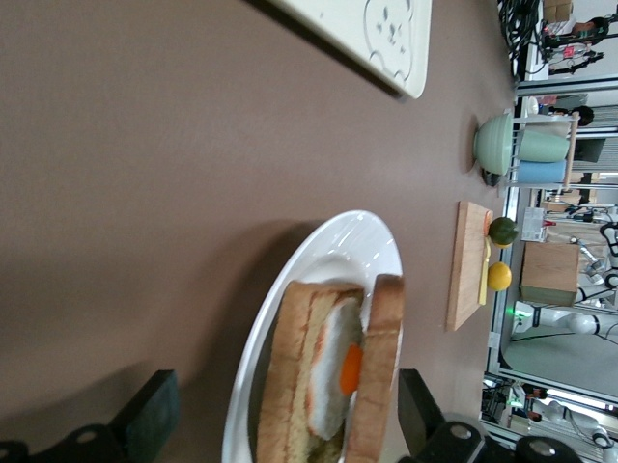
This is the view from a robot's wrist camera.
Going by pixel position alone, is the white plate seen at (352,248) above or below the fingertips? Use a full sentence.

In the shot, the white plate seen at (352,248) is above the fingertips.

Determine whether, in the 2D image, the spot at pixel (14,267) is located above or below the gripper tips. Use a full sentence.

In the 2D image, the spot at pixel (14,267) is above the gripper tips.

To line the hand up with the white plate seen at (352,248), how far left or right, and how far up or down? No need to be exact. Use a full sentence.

To center the white plate seen at (352,248) on the tool axis, the gripper moves 0.04 m to the right and 0.04 m up.

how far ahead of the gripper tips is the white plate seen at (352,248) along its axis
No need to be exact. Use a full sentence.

The forward distance from the fingertips along the gripper's axis to the white plate seen at (352,248) is 0.11 m.

